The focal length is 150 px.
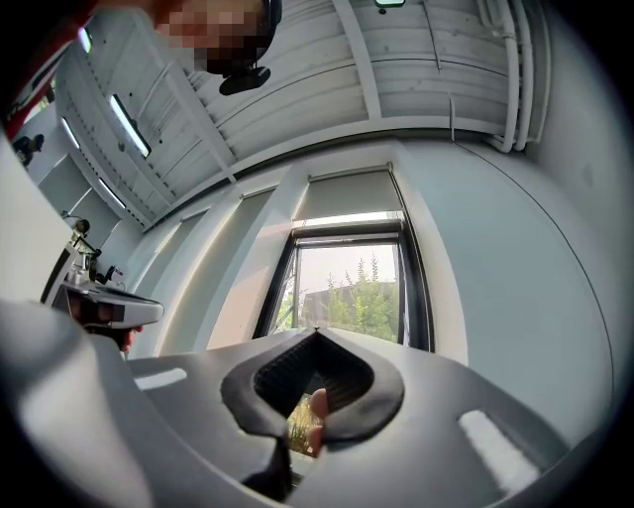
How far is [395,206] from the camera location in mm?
822

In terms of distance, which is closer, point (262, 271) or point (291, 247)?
point (262, 271)

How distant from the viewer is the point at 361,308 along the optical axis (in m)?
0.849

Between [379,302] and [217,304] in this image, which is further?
[379,302]

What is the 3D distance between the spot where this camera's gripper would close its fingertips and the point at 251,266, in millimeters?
619

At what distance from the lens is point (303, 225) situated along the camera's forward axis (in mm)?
1024

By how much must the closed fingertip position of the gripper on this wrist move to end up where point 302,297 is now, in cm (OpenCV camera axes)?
(-9.2, 23.8, 88.2)

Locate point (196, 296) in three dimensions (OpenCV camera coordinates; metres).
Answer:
(-0.892, 0.311, 0.912)

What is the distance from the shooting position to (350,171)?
1.188 m

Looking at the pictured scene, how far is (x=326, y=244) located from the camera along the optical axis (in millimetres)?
993

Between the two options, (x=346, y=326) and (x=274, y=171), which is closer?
(x=346, y=326)

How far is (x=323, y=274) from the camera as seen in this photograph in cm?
97.8

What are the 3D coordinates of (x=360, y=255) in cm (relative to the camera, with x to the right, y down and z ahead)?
(27.1, 0.9, 92.5)

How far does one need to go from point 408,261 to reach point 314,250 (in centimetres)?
60.0

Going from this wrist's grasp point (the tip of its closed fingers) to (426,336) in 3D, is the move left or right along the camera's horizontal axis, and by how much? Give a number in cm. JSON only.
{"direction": "right", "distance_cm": 40.1}

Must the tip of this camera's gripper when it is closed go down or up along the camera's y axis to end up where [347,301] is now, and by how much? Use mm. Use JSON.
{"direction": "down", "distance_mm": 236}

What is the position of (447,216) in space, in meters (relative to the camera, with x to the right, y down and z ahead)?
(0.466, -0.134, 0.429)

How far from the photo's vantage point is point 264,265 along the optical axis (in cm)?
75.3

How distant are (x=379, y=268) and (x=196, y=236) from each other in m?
1.509

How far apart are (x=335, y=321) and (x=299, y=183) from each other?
1.068 m

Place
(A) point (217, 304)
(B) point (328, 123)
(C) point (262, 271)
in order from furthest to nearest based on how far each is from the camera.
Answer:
(B) point (328, 123) → (C) point (262, 271) → (A) point (217, 304)

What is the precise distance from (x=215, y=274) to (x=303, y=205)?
2.760 feet

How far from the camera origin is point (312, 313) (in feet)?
3.082

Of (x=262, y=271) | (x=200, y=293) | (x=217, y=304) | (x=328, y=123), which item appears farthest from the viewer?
(x=328, y=123)

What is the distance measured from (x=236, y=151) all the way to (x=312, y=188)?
116.9 centimetres

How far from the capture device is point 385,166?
108.2 cm

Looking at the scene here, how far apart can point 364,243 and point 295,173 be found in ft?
2.485
